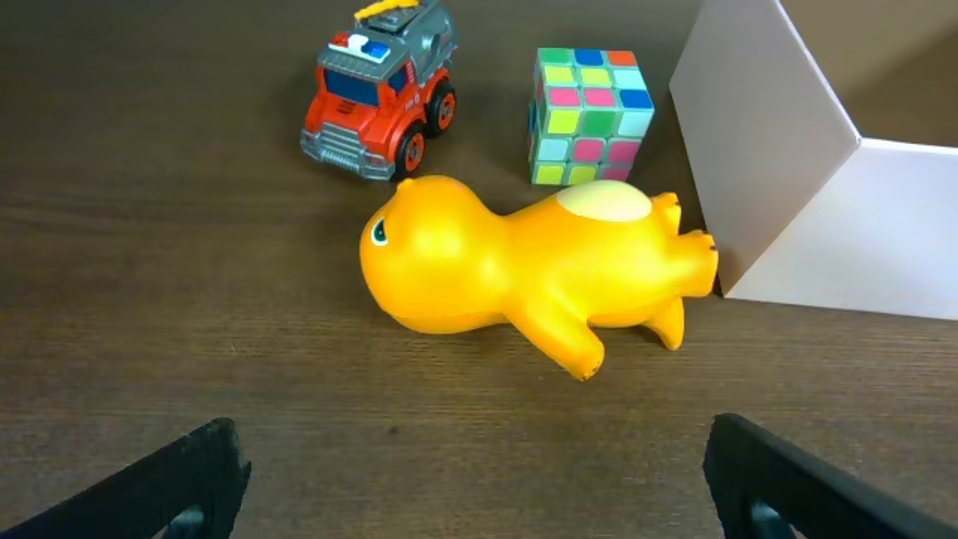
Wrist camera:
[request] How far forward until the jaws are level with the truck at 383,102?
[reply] 19.0 cm.
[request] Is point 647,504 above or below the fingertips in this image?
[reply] Below.
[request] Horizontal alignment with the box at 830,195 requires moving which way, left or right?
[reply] Right.
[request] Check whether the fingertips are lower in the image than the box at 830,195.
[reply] Yes.
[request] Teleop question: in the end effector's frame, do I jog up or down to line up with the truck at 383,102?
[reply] Up.
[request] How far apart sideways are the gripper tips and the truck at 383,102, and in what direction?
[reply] Left by 5.0 cm.
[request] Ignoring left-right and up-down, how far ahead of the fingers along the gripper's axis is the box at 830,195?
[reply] 10.9 cm.
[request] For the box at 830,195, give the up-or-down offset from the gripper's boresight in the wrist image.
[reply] Up by 1.7 cm.
